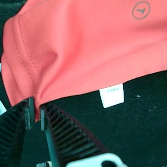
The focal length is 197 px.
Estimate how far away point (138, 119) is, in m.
0.219
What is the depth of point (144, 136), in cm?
23.3
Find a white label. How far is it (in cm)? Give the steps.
Position in the image: (111, 94)
Endpoints: (101, 99), (123, 93)
Span in pixels = √((123 - 101)² + (99 - 93)²) = 23 px
Real span ≈ 2.4 cm
Depth = focal length × real span / span in pixels = 197 × 2.4 / 23 = 20.6 cm
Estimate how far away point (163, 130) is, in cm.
22.8
